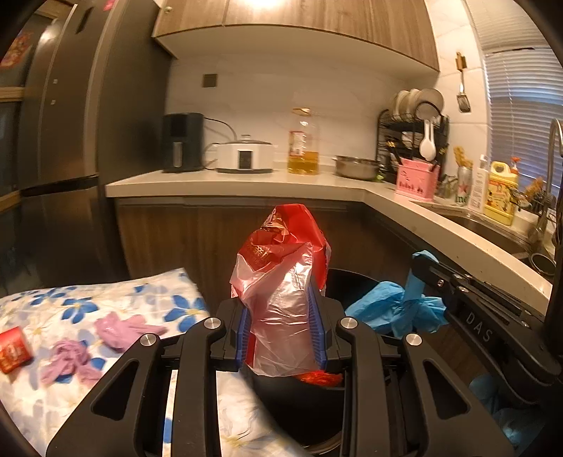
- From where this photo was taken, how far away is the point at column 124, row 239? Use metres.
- 0.742 metres
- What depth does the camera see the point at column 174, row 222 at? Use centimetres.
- 73.5 centimetres
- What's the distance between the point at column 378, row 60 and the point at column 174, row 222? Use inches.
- 54.6 inches
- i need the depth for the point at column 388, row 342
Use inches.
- 2.8 inches
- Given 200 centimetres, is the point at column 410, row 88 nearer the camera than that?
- Yes
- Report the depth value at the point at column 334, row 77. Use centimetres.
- 106.1 centimetres
